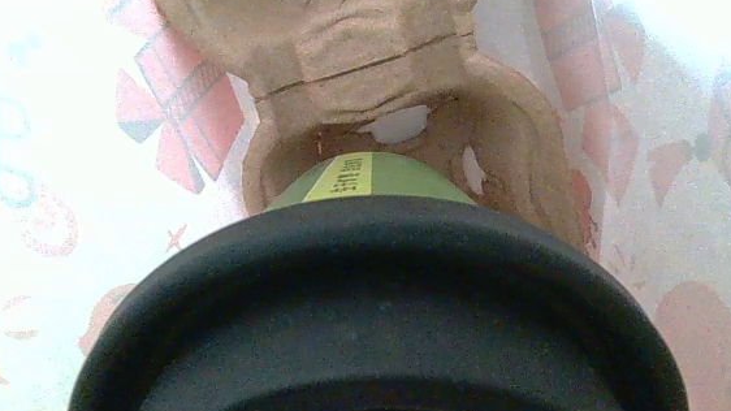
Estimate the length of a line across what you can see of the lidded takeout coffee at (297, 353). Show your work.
True size ≈ 7.0 cm
Edges: (91, 353), (669, 353)
Apparent size = 669 - 91 = 578 px
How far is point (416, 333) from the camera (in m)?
0.052
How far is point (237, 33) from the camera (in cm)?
14.8
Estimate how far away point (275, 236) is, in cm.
5.6
